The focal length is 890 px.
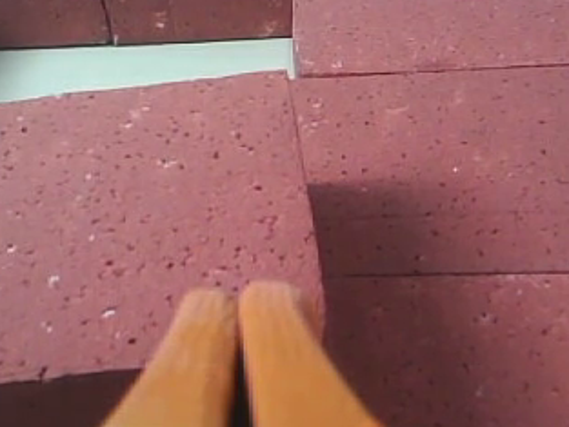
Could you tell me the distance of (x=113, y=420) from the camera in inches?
3.36

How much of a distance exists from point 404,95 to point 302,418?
298 millimetres

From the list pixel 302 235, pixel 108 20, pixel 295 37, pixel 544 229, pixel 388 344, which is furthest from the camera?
pixel 108 20

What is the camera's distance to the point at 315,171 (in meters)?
0.34

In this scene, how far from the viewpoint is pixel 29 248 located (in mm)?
244

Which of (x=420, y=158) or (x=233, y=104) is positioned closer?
(x=233, y=104)

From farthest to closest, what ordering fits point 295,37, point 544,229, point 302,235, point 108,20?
point 108,20
point 295,37
point 544,229
point 302,235

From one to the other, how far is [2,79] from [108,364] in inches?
12.94

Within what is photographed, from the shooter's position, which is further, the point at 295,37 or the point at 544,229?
the point at 295,37

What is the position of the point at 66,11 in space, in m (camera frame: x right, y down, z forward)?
(-0.125, -0.116, 0.502)

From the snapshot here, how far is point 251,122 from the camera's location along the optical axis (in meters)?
0.28

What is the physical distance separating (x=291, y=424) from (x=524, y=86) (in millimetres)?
310

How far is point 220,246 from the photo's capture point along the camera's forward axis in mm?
238

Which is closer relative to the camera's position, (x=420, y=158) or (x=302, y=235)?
(x=302, y=235)

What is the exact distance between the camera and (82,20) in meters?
0.51

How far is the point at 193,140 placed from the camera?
27.4cm

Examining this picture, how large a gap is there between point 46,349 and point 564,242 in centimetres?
17.4

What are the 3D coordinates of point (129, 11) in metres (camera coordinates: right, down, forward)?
(-0.089, -0.115, 0.501)

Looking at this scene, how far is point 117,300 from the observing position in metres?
0.23

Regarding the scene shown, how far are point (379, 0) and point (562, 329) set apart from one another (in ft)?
0.70

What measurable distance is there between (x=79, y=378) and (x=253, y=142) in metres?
0.09

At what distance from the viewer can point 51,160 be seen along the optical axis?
0.892 feet

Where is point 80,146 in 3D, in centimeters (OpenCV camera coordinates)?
(-6.3, -2.1, 27.6)
